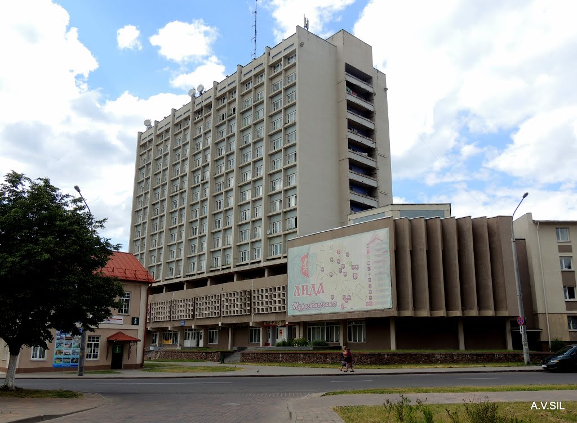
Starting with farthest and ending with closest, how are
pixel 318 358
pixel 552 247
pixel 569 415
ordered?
1. pixel 552 247
2. pixel 318 358
3. pixel 569 415

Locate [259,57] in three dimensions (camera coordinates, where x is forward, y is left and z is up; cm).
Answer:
(7456, 434, 2307)

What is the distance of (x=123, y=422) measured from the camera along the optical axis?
42.3 feet

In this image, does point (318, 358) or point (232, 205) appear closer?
point (318, 358)

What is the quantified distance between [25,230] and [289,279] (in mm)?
36445

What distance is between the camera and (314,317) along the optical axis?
168 ft

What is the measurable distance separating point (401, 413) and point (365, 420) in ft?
6.26

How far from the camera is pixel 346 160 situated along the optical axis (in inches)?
2665

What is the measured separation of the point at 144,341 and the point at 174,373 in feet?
31.4

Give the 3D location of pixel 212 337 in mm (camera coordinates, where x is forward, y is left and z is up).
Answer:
(70562, 10815, -17838)

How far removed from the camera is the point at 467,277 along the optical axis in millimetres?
45719

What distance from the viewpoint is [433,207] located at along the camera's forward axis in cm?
5194

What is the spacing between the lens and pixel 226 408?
15297 millimetres

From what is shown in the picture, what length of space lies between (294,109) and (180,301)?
32342mm

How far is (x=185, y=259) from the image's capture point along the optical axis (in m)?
79.3

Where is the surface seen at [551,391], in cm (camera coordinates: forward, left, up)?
(1675, -886, -605)

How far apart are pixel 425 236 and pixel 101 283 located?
31899 millimetres

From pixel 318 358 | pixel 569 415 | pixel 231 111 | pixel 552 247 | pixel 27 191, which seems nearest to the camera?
pixel 569 415

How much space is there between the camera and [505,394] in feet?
53.1

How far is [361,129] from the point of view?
239 feet

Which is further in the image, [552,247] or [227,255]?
[227,255]

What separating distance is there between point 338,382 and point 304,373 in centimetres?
725

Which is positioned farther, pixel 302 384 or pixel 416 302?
pixel 416 302
